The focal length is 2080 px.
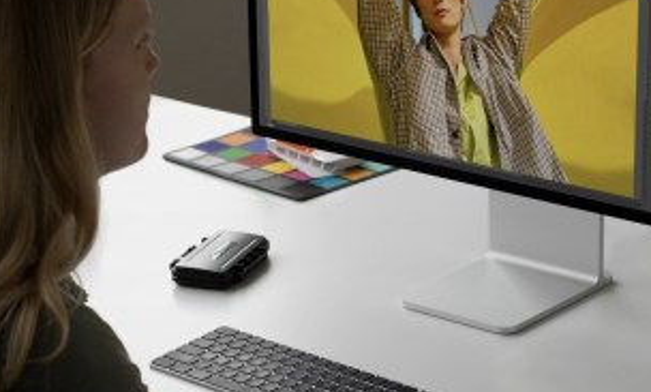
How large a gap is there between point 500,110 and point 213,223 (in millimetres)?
492

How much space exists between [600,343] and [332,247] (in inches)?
16.4

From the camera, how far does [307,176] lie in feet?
8.71

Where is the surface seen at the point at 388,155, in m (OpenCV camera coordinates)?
(0.07, -0.05, 2.30)

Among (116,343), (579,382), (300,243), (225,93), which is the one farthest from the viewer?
(225,93)

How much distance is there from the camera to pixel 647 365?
2082 millimetres

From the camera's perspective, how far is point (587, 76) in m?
2.08

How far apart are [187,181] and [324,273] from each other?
1.21 ft

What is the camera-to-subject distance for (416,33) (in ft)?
7.21

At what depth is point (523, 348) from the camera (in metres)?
2.14

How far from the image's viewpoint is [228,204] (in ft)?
8.47

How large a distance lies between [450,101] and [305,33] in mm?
217

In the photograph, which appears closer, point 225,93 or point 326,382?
point 326,382

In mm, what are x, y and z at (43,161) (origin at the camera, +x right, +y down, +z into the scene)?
(-211, -26, 1563)

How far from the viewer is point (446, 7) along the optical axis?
2.16m

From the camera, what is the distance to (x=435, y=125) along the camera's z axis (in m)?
2.23

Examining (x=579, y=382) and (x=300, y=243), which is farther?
(x=300, y=243)

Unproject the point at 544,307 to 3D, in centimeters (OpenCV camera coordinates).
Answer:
(23, 12, 221)

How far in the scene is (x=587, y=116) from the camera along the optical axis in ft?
6.88

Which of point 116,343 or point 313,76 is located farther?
point 313,76

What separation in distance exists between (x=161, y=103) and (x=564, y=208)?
34.4 inches

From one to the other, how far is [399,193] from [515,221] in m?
0.31

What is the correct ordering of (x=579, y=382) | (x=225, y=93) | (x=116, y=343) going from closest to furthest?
(x=116, y=343) → (x=579, y=382) → (x=225, y=93)
